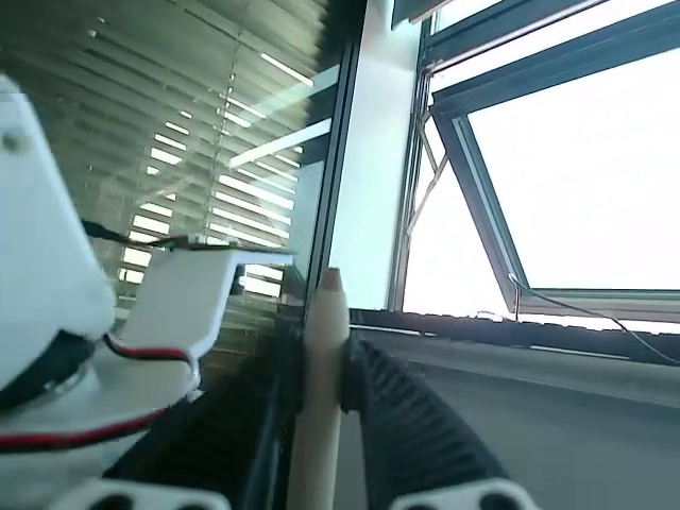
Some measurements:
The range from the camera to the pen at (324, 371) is 12.3 centimetres.
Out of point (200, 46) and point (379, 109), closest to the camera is point (200, 46).
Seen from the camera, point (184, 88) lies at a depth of 66.1 centimetres.
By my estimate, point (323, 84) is 76.5 centimetres from the camera.
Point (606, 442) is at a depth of 42.1 centimetres.
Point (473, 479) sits 8.0 centimetres from the camera.
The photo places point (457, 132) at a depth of 80.1 centimetres.
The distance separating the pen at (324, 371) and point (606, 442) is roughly 39.9 centimetres.
